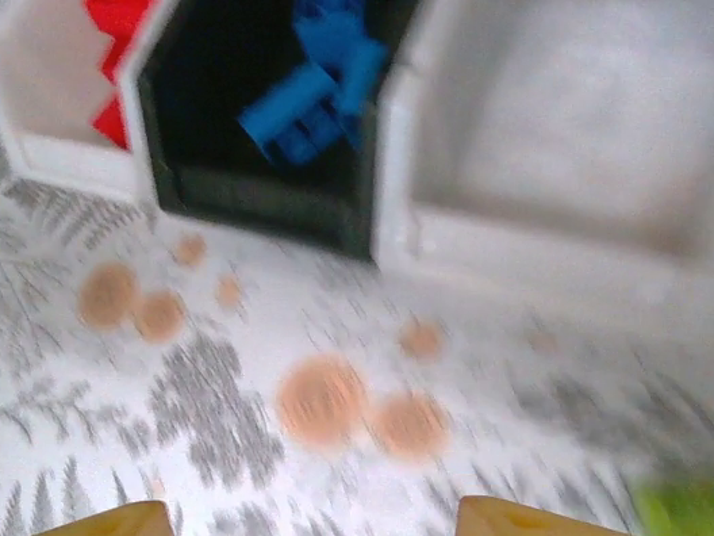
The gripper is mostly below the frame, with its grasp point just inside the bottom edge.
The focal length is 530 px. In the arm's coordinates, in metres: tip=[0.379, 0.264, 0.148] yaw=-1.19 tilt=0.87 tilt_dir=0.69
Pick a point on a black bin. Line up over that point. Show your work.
Black bin: at (250, 203)
Where the gripper would land: (427, 527)
Offset right in the picture ≈ -0.063 m
Offset up in the picture ≈ 0.144 m
Picture right, in the arm's axes = (cos(yaw), sin(yaw)) = (cos(-1.19), sin(-1.19)) = (0.372, -0.928)
Picture up, in the arm's axes = (-sin(yaw), cos(yaw)) = (0.928, 0.372)
Move = offset right × picture right + offset up × picture up = -0.063 × (0.372, -0.928) + 0.144 × (0.928, 0.372) = (0.110, 0.112) m
Goal = tip + move = (0.379, 0.264) + (0.110, 0.112) = (0.489, 0.376) m
Length of the move = √(0.110² + 0.112²) = 0.157 m
Lined up before moving (within 0.02 m)? 0.157 ≥ 0.02, so no
